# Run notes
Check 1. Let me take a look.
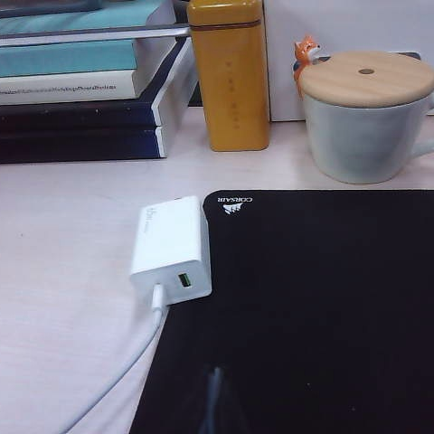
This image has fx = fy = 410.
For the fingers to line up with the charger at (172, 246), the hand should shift 4.3 cm left.
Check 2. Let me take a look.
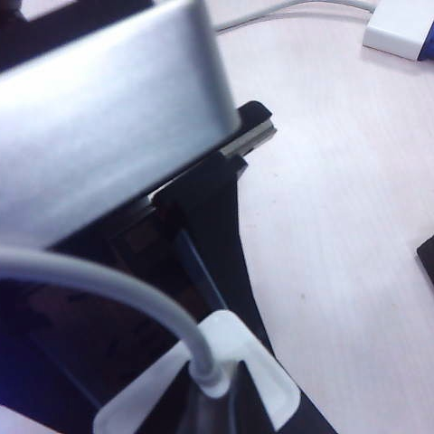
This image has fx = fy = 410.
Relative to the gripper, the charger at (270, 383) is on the right.
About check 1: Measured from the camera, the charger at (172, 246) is 25.2 cm away.
